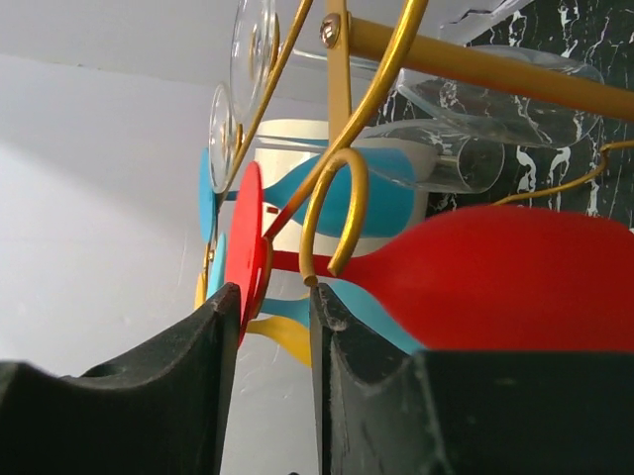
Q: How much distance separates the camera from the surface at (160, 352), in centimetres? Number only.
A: 8.3
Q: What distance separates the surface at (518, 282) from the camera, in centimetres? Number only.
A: 16.5
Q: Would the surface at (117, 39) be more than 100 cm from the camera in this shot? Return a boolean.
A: false
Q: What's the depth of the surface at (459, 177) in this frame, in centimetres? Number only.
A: 36.4
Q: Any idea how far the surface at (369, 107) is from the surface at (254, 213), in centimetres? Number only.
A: 7.4
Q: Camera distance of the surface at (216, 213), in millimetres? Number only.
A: 321
